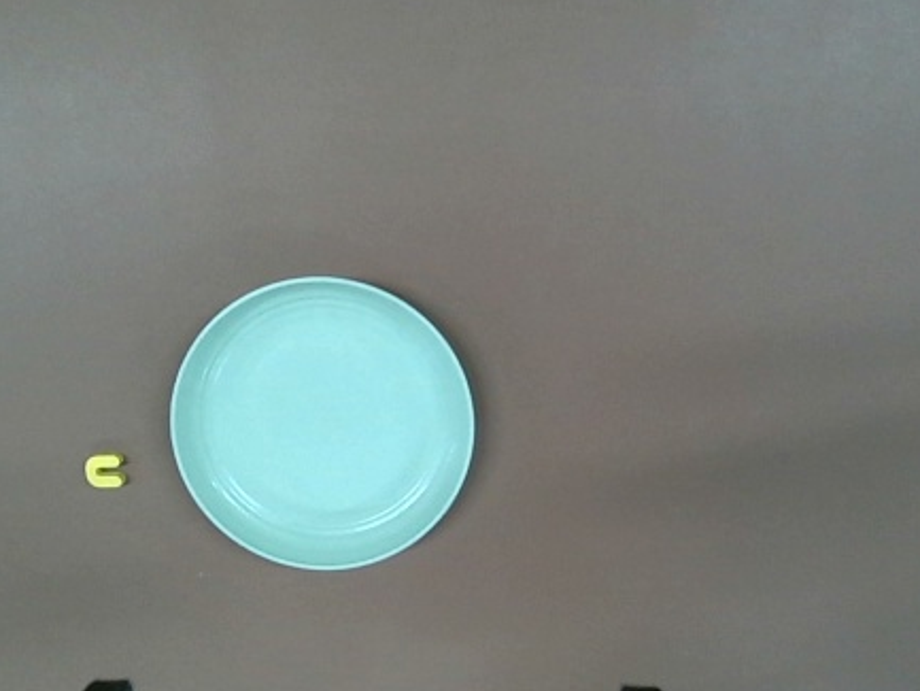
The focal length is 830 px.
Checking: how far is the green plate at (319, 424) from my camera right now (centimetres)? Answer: About 56.0 centimetres from the camera.
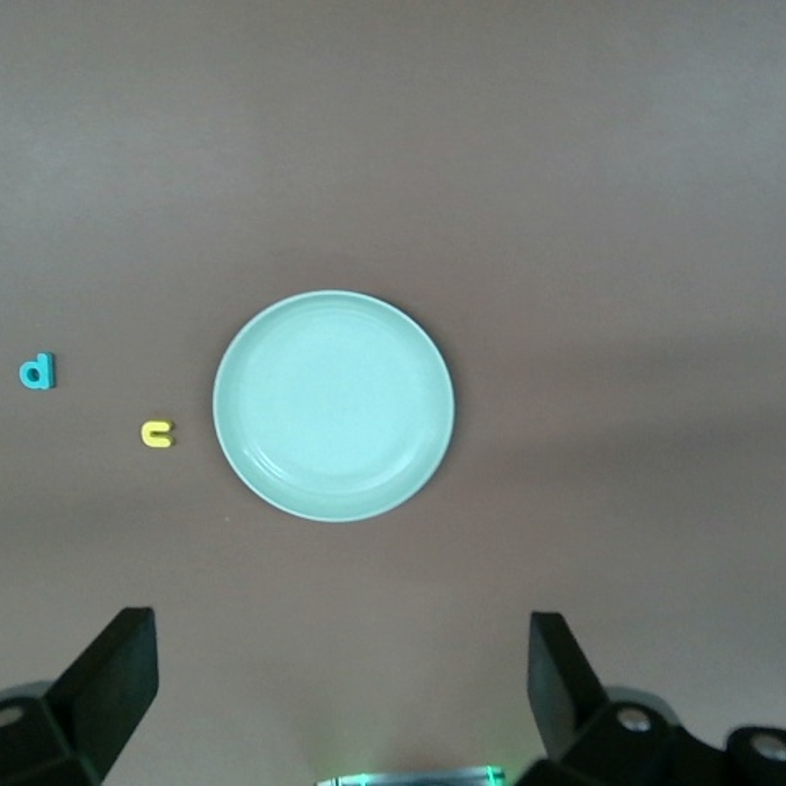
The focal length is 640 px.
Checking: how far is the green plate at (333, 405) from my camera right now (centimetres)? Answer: About 54.6 centimetres from the camera.
